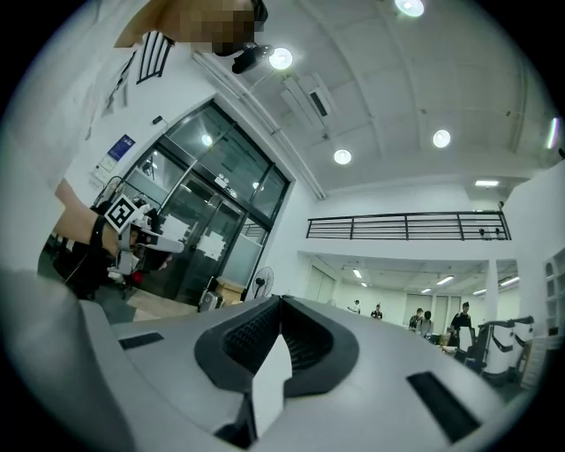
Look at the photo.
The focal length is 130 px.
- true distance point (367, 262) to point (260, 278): 3.2m
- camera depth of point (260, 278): 3.2m
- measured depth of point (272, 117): 3.1m
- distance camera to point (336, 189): 4.7m
